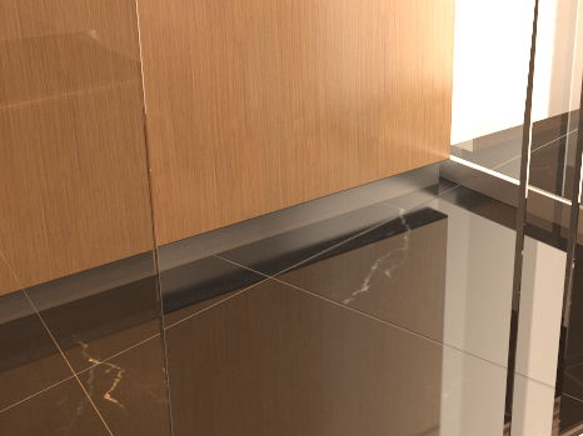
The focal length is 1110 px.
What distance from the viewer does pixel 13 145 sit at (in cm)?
134

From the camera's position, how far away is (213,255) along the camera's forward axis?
3.20 m

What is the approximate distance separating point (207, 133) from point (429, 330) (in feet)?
2.62

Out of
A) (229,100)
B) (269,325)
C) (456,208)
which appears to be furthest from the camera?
(456,208)

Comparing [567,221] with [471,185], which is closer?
[567,221]

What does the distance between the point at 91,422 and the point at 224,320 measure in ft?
4.28

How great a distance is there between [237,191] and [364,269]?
42 cm

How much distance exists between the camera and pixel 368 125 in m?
3.33

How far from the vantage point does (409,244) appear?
10.6 feet

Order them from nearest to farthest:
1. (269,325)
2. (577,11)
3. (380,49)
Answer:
(577,11) < (269,325) < (380,49)

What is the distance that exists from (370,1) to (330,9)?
0.48 ft

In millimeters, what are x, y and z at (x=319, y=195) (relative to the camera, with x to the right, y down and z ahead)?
(85, -67, 3301)

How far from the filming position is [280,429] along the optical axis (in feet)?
7.79

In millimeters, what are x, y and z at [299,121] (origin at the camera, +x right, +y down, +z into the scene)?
(24, -274, 3170)

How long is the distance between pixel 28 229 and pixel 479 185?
2383mm

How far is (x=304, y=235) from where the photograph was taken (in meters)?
3.31

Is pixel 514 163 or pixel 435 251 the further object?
pixel 514 163

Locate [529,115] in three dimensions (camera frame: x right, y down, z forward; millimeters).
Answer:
(411, -177, 1896)

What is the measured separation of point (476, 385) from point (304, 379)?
1.30ft

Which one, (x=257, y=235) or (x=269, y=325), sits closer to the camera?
(x=269, y=325)

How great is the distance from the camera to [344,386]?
99.4 inches

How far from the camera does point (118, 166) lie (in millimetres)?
1435

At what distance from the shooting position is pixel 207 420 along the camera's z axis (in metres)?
2.42
